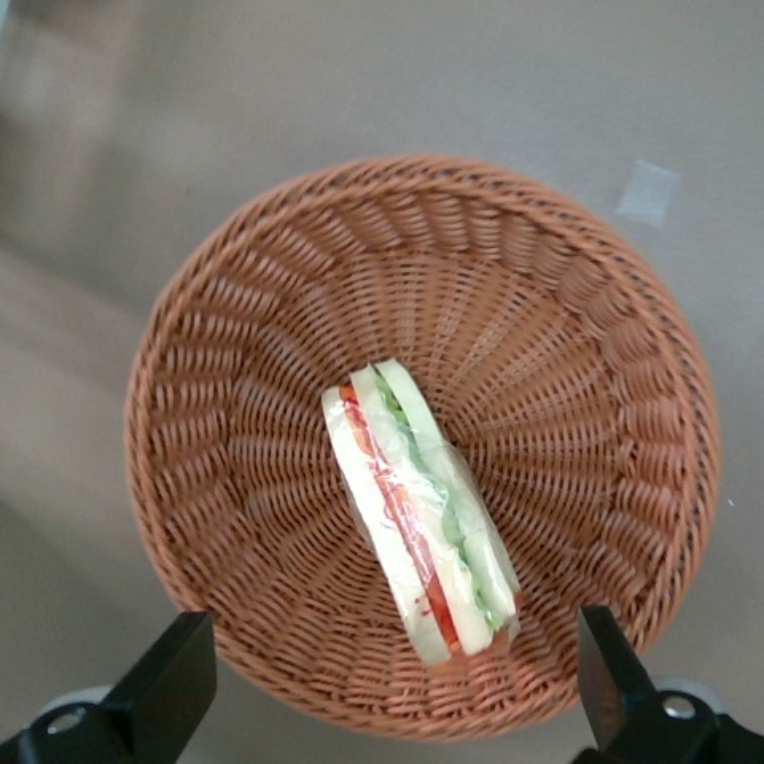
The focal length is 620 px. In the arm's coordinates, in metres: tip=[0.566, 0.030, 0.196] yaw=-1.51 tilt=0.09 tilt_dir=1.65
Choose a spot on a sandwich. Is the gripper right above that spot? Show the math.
Sandwich: at (420, 513)
Going straight down, the gripper lands at: (433, 461)
Gap right in the picture ~ -0.004 m
Gap up in the picture ~ -0.019 m
Picture right, in the arm's axes = (cos(yaw), sin(yaw)) = (cos(-1.51), sin(-1.51)) = (0.061, -0.998)
Picture up, in the arm's axes = (-sin(yaw), cos(yaw)) = (0.998, 0.061)
Move = gap right * picture right + gap up * picture up = -0.004 * (0.061, -0.998) + (-0.019) * (0.998, 0.061) = (-0.019, 0.003) m
Goal = tip + move = (0.566, 0.030) + (-0.019, 0.003) = (0.547, 0.033) m
Distance to move = sqrt((-0.019)**2 + 0.003**2) = 0.019 m
Lined up (within 0.02 m)? 0.019 < 0.02, so yes
